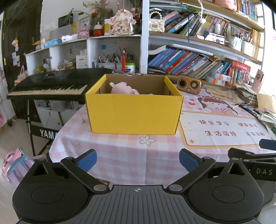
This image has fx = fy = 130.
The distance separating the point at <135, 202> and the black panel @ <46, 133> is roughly 1177 millimeters.
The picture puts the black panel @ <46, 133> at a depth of 909 millimeters.
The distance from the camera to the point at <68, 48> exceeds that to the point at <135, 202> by 923 millimeters.
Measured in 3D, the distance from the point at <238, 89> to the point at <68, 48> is 1496 millimeters.
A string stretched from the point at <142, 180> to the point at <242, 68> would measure 1047 millimeters.
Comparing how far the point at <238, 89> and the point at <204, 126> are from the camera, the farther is the point at <238, 89>.
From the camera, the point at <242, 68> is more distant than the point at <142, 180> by 323 millimeters.
